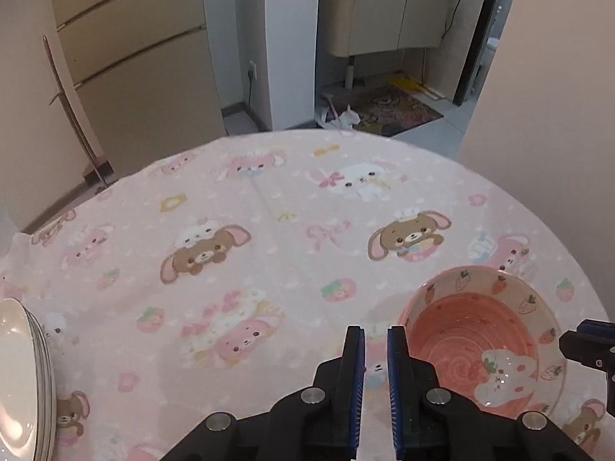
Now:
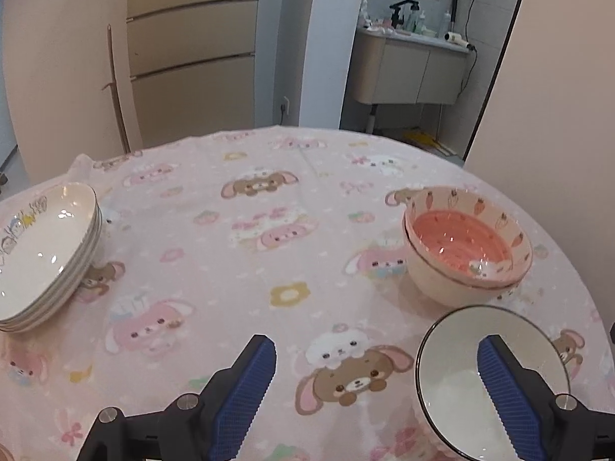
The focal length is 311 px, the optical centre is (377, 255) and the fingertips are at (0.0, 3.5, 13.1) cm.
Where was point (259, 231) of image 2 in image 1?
[213, 337]
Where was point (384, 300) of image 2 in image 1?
[378, 422]
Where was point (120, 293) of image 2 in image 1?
[96, 436]
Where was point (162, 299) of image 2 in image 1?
[136, 443]
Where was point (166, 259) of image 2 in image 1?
[123, 387]
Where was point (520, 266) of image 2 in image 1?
[548, 378]
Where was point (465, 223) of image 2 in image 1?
[478, 304]
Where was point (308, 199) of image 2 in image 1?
[266, 270]
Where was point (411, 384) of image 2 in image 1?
out of view
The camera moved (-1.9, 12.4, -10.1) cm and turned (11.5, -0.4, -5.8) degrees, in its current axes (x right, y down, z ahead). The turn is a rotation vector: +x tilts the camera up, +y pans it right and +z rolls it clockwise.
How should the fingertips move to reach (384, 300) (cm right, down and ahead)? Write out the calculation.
In image 1: (378, 422)
Lens distortion: too large to triangulate
Estimated depth: about 28.1 cm
Right of the camera = (x - centre x) * depth / focal length = (384 - 377) * 28.1 / 311 = 0.6 cm
Down from the camera = (y - centre y) * depth / focal length = (300 - 255) * 28.1 / 311 = 4.1 cm
From the fingertips = (right, down, depth) - fingertips = (0.6, 4.1, 28.1) - (0.0, 3.5, 13.1) = (0.6, 0.6, 15.0) cm
Between the fingers? no
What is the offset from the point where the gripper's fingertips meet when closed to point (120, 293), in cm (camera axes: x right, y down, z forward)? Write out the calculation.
In image 1: (96, 436)
Lens distortion: too large to triangulate
Estimated depth: about 22.0 cm
Right of the camera: about -24.5 cm
Down from the camera: about 3.7 cm
From the fingertips = (right, down, depth) - fingertips = (-24.5, 3.7, 22.0) - (0.0, 3.5, 13.1) = (-24.5, 0.2, 8.9) cm
Between the fingers? no
